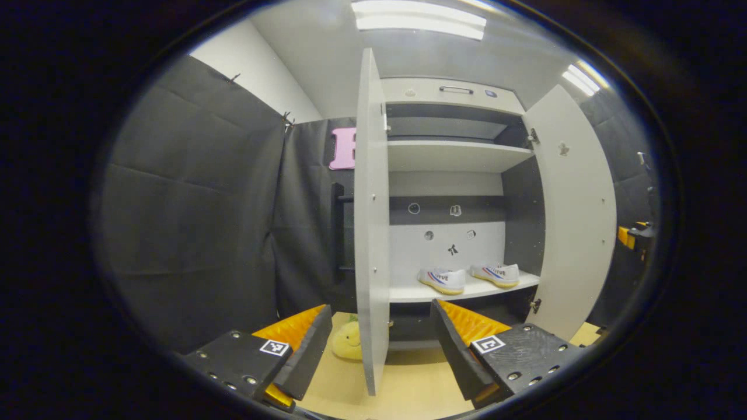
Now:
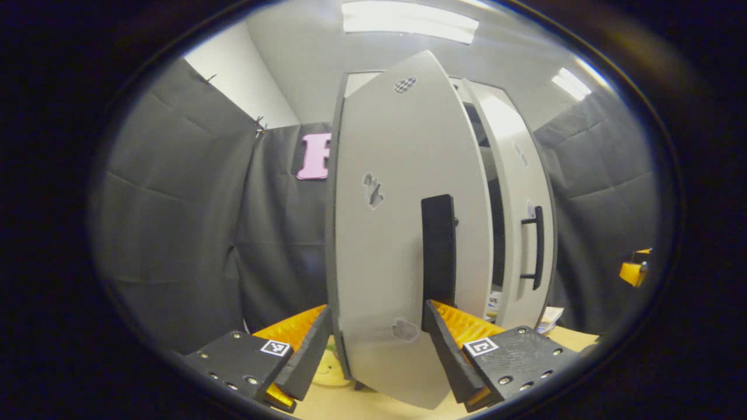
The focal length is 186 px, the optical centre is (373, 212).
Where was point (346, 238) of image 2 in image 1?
moved
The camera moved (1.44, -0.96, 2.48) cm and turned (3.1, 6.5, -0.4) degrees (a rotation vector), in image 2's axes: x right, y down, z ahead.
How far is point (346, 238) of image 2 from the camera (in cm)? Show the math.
Match in image 1: it moved, so can't triangulate
Depth by eye ≈ 11.3 cm
